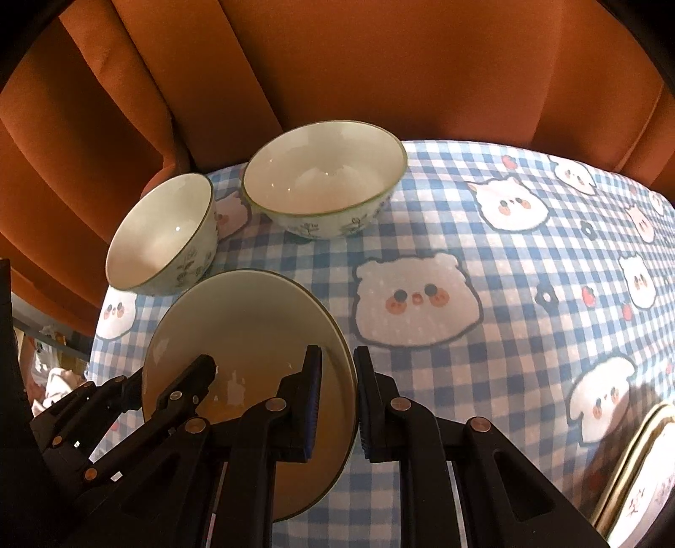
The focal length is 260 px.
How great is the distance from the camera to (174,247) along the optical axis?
22.7 cm

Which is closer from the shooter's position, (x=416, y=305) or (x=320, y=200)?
(x=416, y=305)

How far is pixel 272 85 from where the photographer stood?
206mm

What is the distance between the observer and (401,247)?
0.702 ft

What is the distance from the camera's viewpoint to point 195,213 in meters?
0.214

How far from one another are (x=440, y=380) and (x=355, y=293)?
9.1 centimetres

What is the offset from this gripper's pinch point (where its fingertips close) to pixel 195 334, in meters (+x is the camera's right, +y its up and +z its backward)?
(-0.081, 0.010, -0.002)

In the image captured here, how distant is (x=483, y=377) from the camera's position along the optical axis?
0.516 feet

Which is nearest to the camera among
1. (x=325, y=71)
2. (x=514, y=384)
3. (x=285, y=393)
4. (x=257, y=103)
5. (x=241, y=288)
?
(x=285, y=393)

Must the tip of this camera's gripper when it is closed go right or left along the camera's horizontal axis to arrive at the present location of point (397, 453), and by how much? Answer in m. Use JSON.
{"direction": "right", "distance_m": 0.017}

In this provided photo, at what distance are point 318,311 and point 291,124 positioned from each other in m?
0.259

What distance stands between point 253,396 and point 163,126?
0.910 feet

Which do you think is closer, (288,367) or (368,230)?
(288,367)

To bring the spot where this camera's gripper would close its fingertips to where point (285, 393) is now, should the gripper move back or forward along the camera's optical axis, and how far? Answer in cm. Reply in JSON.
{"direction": "back", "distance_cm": 4.6}

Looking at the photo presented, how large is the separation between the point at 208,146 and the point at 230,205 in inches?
3.59

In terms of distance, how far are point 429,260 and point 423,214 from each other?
2.01 inches

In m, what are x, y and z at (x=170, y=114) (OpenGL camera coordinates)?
(-0.181, 0.191, -0.192)

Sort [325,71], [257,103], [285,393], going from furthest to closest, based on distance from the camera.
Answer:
1. [257,103]
2. [325,71]
3. [285,393]

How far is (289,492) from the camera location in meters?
0.083

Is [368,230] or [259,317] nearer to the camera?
[259,317]

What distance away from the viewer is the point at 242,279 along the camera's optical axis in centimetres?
12.5

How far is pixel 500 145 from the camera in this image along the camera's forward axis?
0.255 metres

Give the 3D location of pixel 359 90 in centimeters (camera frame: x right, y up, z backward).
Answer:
(2.6, 21.5, -22.0)

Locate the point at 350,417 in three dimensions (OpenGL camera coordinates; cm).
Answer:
(0.6, -4.8, -8.9)

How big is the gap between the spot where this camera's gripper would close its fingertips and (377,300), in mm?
78

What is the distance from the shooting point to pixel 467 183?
0.781 feet

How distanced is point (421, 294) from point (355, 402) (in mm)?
125
